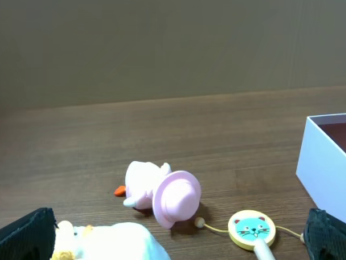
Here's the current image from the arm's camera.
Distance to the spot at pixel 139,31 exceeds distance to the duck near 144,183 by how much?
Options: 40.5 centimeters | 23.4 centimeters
23.4 centimeters
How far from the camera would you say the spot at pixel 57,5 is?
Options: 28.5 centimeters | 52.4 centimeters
52.4 centimeters
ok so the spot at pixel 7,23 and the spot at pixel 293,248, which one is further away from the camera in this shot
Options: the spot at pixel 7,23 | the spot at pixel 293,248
the spot at pixel 7,23
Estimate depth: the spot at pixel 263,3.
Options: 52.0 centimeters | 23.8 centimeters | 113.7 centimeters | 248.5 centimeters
52.0 centimeters
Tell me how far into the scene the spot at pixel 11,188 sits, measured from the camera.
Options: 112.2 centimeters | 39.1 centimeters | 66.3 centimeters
39.1 centimeters
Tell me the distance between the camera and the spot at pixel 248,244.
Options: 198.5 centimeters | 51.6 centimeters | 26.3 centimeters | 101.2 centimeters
26.3 centimeters
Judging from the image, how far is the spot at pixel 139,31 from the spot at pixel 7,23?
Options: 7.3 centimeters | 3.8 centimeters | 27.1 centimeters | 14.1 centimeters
27.1 centimeters
